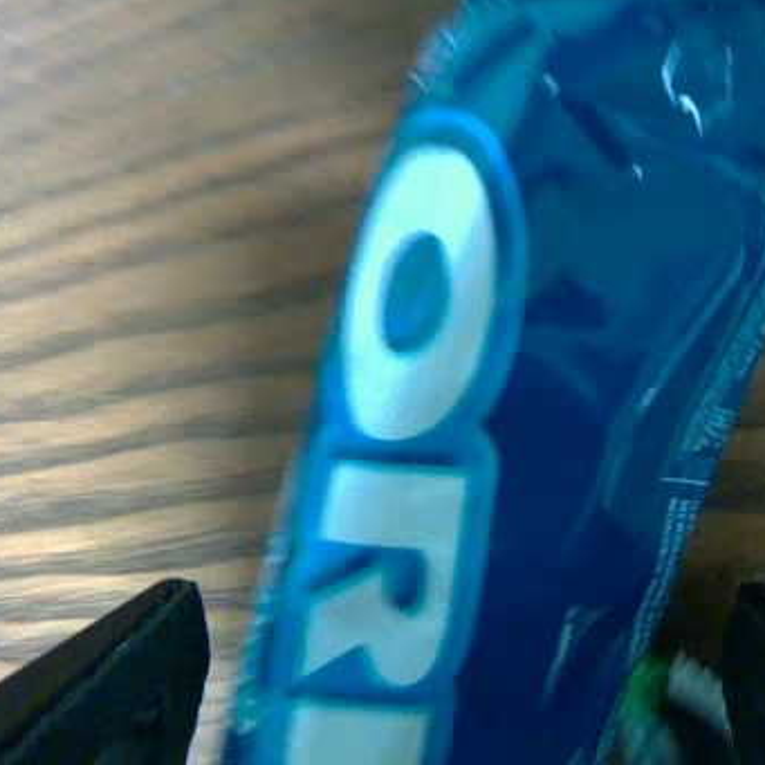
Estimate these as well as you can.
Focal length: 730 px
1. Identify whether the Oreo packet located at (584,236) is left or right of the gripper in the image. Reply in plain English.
Hmm, right.
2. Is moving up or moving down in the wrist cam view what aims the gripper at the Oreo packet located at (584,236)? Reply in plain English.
Up.
